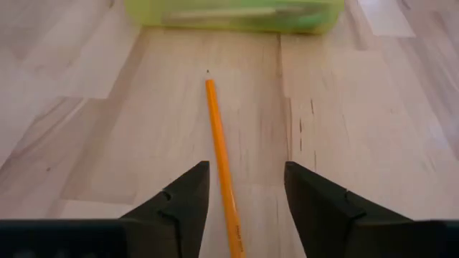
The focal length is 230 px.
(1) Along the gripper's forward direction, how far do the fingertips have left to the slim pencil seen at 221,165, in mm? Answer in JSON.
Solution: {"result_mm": 34}
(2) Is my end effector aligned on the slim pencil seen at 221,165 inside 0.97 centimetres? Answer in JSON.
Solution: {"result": false}
